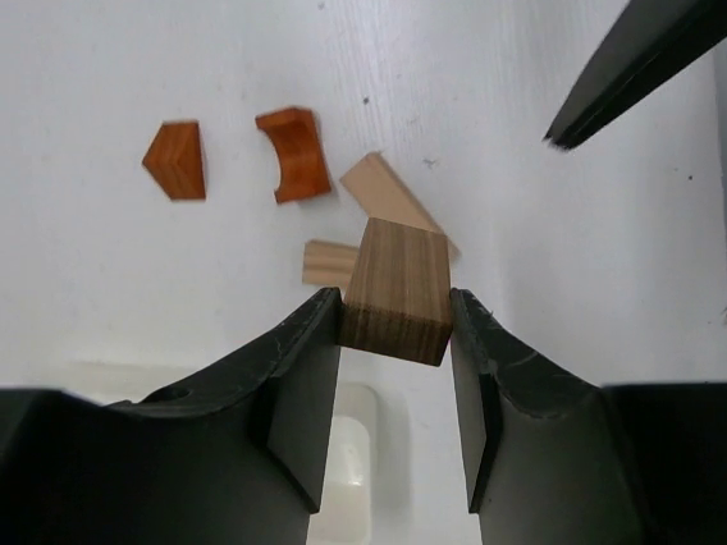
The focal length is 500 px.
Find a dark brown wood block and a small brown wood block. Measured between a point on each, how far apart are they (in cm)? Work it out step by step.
Dark brown wood block: at (172, 160), depth ~ 34.4 cm
Small brown wood block: at (397, 301), depth ~ 13.8 cm
Offset across the image ~ 17.8 cm
Depth offset = 34.4 - 13.8 = 20.6 cm
Total distance = sqrt(offset across the image**2 + depth offset**2) = sqrt(17.8**2 + 20.6**2) = 27.2 cm
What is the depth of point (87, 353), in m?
0.41
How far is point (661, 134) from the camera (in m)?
0.31
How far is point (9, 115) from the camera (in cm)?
38.9
